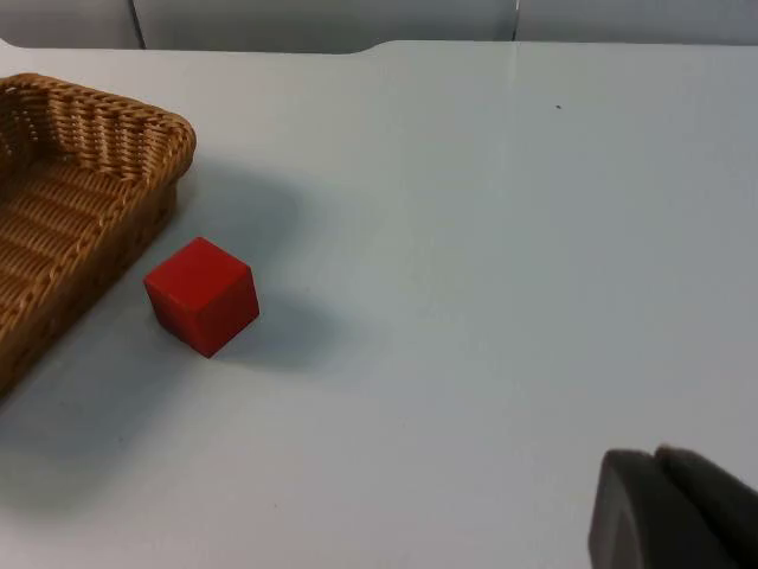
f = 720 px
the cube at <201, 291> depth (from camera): 45.6cm
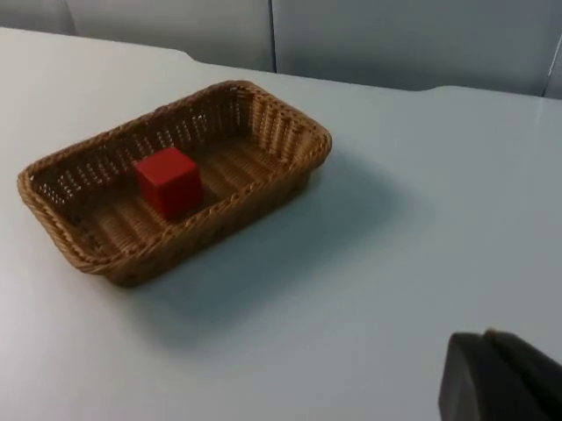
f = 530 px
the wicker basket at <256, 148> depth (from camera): 66.8cm
